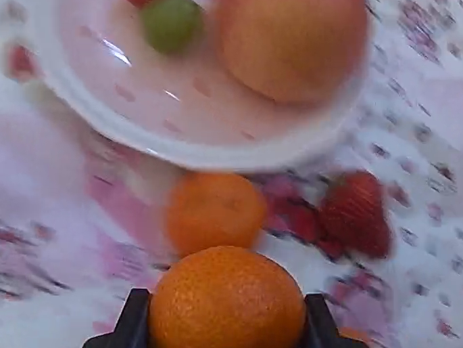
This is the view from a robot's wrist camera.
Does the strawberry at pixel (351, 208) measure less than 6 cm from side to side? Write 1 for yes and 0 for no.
1
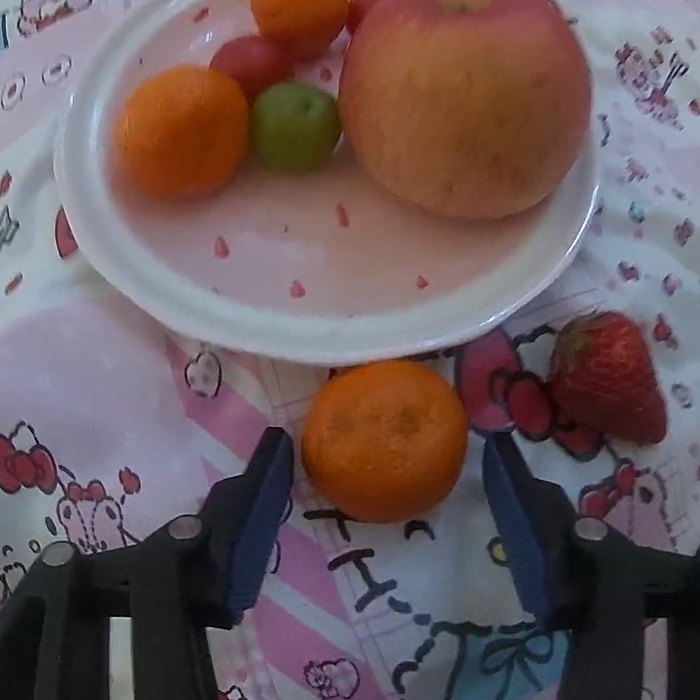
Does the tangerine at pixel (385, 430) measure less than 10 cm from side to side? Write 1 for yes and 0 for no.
1
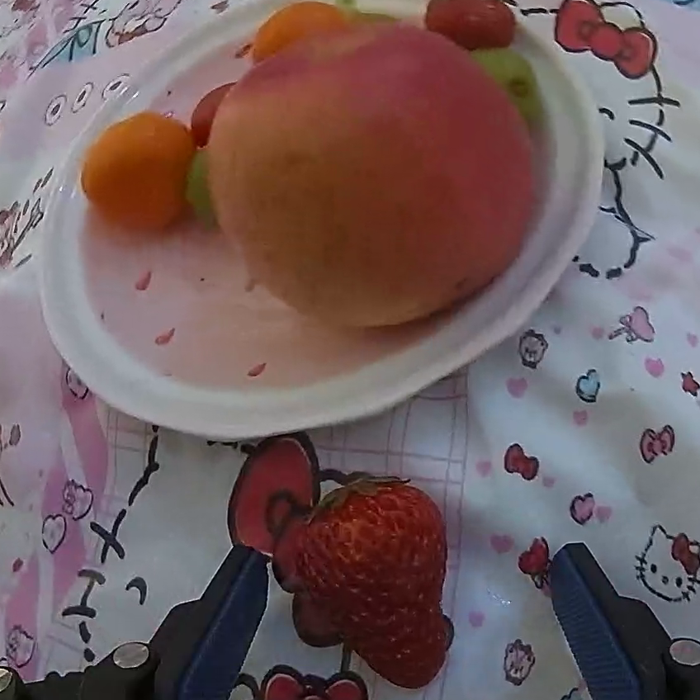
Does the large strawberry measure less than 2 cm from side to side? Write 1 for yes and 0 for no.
0
